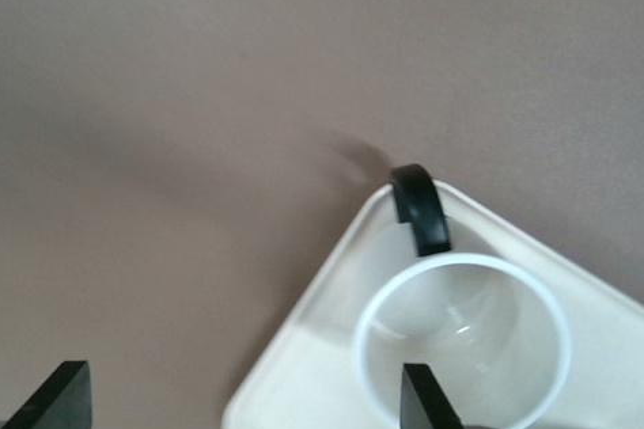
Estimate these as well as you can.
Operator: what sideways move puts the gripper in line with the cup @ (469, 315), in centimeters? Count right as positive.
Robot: 12.4
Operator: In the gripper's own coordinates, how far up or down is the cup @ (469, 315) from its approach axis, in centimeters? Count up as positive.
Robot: -2.4
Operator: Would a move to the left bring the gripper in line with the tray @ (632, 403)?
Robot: no
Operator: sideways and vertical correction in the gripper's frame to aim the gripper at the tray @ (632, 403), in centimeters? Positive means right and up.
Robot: 22.8, -8.1
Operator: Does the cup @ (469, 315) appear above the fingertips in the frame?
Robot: yes
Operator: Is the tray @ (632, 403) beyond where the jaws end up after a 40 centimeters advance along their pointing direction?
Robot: no
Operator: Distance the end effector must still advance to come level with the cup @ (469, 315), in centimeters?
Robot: 14.8
